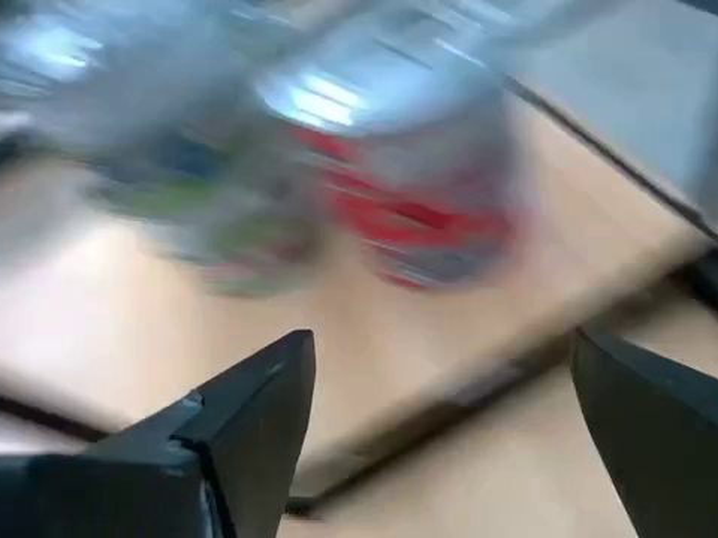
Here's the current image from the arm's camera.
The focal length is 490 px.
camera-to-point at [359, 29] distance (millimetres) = 168
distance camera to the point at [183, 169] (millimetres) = 198
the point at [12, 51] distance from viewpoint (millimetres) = 179
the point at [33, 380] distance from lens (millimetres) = 330
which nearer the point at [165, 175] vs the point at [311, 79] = point at [311, 79]
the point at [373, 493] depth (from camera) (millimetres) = 208
